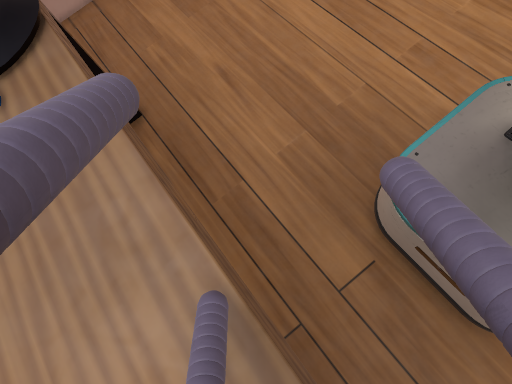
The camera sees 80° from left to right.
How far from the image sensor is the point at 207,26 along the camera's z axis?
1.32m

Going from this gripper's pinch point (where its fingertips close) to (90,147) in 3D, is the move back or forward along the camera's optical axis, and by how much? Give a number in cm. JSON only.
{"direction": "back", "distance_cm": 6.7}

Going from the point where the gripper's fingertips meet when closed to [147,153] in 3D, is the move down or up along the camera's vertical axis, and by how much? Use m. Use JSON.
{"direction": "up", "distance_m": 0.038}

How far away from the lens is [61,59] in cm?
29.9

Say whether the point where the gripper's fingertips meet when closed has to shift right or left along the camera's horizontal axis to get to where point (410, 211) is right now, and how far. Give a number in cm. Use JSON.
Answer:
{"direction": "right", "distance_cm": 5.8}

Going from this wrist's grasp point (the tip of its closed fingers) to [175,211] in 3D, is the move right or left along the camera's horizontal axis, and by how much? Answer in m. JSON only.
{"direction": "left", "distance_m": 0.054}

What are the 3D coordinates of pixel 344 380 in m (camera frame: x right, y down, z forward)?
(0.233, 0.496, 0.805)

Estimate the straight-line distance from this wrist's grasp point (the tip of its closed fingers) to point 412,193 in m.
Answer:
0.07

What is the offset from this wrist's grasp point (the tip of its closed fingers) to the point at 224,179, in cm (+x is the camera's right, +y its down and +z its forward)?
(-10.5, -4.7, 92.1)

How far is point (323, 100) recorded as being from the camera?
109.9 cm

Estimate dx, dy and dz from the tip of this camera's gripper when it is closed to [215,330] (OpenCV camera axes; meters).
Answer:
(-0.015, 0.063, 0.005)

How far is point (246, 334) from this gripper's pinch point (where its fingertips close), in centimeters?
9.6

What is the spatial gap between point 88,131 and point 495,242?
10.6 centimetres

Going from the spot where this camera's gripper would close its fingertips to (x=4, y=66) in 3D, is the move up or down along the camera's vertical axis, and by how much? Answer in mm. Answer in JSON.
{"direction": "up", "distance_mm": 127}

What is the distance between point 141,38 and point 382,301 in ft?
4.63

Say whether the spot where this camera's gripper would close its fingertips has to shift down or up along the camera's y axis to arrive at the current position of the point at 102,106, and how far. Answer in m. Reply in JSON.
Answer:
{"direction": "up", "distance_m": 0.026}

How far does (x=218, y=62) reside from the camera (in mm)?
1243

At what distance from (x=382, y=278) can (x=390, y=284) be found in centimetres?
2.5

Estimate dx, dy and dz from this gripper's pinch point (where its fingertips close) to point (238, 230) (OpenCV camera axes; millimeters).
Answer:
(-52, 122, 851)

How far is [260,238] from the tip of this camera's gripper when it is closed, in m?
0.84
